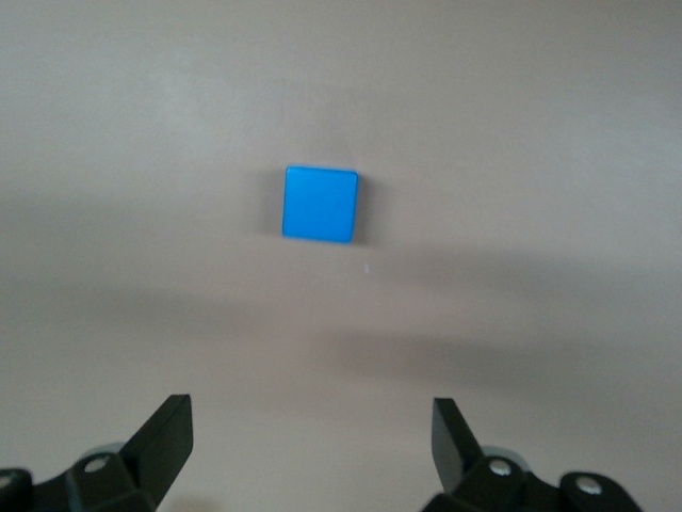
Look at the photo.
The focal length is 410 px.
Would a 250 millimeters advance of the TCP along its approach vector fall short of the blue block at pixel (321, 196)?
no
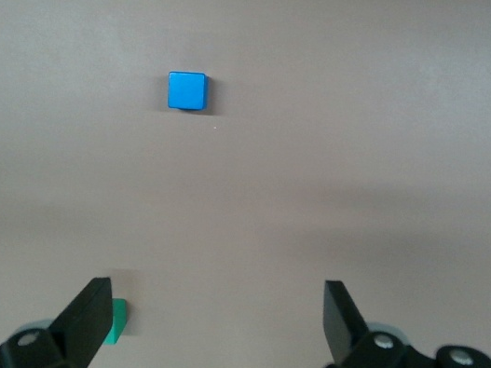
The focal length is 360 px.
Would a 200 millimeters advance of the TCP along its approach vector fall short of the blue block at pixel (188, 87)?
yes
